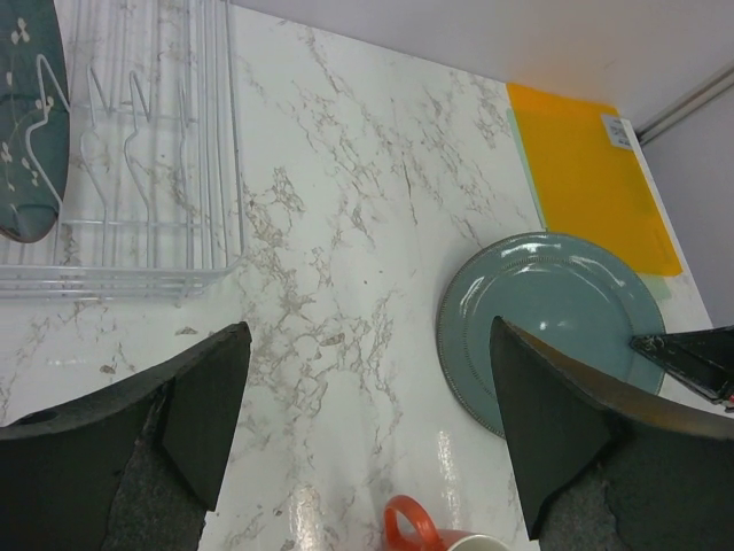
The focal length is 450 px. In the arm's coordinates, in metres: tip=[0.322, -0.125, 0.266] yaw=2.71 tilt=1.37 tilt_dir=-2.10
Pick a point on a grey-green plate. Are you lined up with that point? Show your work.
Grey-green plate: pixel (559, 286)
Where the gripper would land, going straight down: (239, 433)
Gap right in the image ~ 0.304 m
Gap up in the image ~ 0.157 m
Image right, in the arm's axes = (cos(yaw), sin(yaw)) = (cos(2.71), sin(2.71)) = (-0.908, 0.418)
Image up, in the arm's axes = (-sin(yaw), cos(yaw)) = (-0.418, -0.908)
Move = gap right * image right + gap up * image up = 0.304 * (-0.908, 0.418) + 0.157 * (-0.418, -0.908) = (-0.342, -0.015) m
Goal = tip + move = (0.322, -0.125) + (-0.342, -0.015) = (-0.020, -0.140) m
Distance to move = sqrt((-0.342)**2 + (-0.015)**2) = 0.342 m
Lined up (within 0.02 m)? 0.342 >= 0.02, so no
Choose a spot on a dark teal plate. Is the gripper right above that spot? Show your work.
Dark teal plate: pixel (29, 23)
Where the gripper would land, going straight down: (239, 433)
Gap right in the image ~ -0.195 m
Gap up in the image ~ 0.255 m
Image right, in the arm's axes = (cos(yaw), sin(yaw)) = (cos(2.71), sin(2.71)) = (-0.908, 0.418)
Image up, in the arm's axes = (-sin(yaw), cos(yaw)) = (-0.418, -0.908)
Move = gap right * image right + gap up * image up = -0.195 * (-0.908, 0.418) + 0.255 * (-0.418, -0.908) = (0.070, -0.313) m
Goal = tip + move = (0.322, -0.125) + (0.070, -0.313) = (0.392, -0.438) m
Distance to move = sqrt(0.070**2 + (-0.313)**2) = 0.321 m
Lined up (within 0.02 m)? 0.321 >= 0.02, so no
